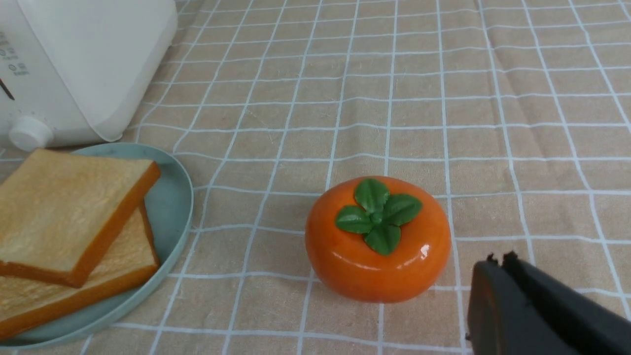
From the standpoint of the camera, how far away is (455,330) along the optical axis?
0.870 ft

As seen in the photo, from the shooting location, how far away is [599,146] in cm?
35.0

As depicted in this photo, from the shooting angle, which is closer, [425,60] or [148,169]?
[148,169]

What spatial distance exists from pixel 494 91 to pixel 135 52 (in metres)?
0.344

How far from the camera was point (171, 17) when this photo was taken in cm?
51.9

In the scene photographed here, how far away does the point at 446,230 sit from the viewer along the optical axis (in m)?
0.261

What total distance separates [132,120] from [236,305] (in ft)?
0.828

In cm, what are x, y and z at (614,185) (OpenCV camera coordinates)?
(20.7, 0.0, 32.2)

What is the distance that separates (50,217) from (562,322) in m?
0.331

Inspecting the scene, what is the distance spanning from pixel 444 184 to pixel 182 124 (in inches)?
10.23

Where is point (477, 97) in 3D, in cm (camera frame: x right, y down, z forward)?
(14.0, -8.0, 41.2)

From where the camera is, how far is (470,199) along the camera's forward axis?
1.084 feet

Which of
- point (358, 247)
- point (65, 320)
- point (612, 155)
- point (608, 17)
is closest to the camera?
point (358, 247)

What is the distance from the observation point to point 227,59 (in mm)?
519

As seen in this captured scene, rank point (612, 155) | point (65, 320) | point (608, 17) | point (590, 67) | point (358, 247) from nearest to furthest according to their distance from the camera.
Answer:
point (358, 247)
point (65, 320)
point (612, 155)
point (590, 67)
point (608, 17)

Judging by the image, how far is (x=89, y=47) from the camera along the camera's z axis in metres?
0.369

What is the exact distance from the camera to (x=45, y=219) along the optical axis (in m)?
0.314

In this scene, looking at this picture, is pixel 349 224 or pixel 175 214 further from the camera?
pixel 175 214

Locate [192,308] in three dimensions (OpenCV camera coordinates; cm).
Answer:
(-8.8, 8.2, 29.9)

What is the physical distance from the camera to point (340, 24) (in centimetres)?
54.0

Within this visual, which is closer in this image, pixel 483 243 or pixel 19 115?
pixel 483 243

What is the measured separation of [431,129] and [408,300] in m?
0.168

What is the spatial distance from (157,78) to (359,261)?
372mm
